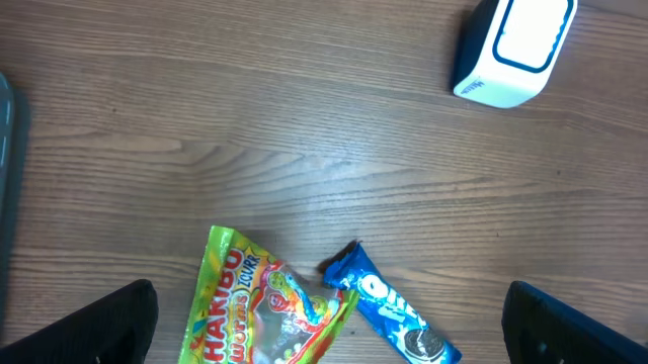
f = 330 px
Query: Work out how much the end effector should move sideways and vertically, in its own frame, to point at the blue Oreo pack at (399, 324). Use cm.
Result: right 7.9, down 21.8
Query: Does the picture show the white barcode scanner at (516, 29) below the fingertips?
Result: no
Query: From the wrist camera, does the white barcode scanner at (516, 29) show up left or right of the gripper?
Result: right
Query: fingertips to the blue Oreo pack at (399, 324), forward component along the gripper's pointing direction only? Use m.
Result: 0.178
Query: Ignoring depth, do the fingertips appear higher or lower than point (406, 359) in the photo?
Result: higher
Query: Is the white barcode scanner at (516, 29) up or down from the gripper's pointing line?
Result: up
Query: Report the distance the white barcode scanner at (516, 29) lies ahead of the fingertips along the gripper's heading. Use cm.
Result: 31.0
